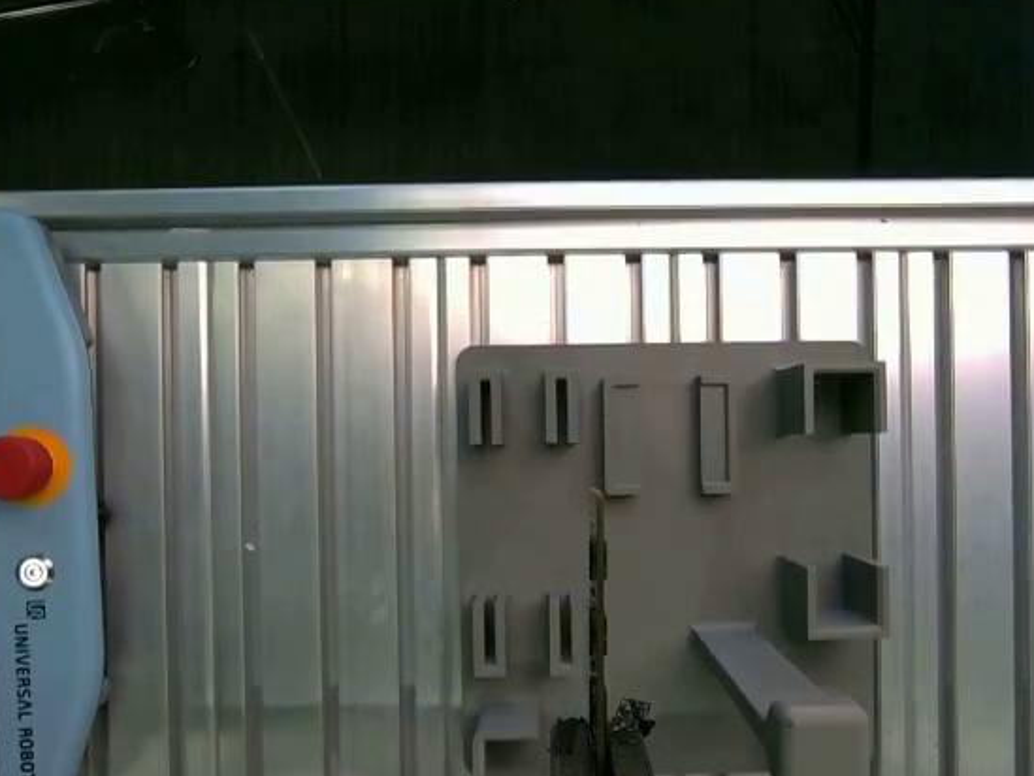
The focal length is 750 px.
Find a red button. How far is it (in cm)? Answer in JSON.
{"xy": [12, 466], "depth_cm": 32.6}
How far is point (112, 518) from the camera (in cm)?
37.7
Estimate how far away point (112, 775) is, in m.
0.380
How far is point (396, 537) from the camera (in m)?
0.379
